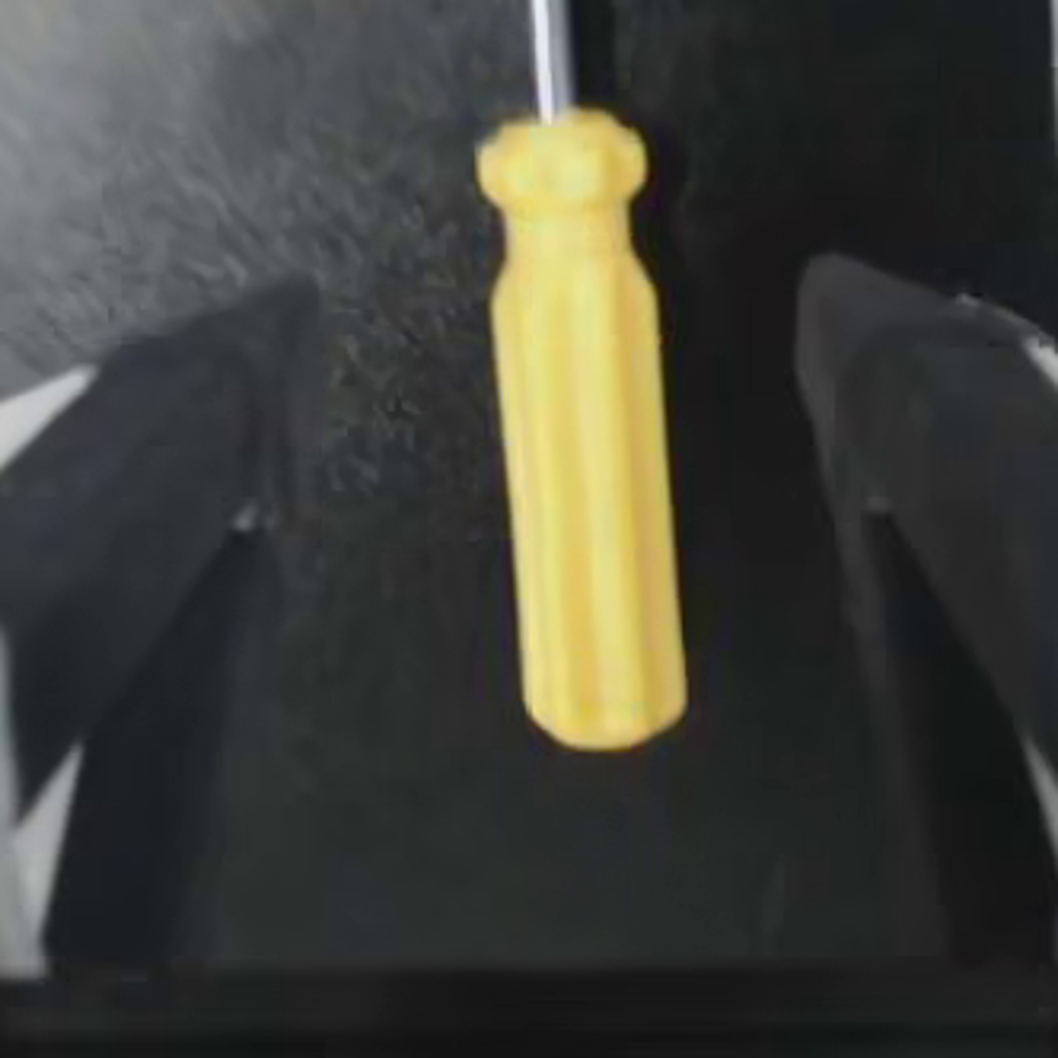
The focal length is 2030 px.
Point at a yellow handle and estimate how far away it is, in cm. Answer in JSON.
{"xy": [575, 307], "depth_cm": 21.5}
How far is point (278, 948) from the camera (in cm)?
24.9
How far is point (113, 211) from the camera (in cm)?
23.4
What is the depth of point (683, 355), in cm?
22.9
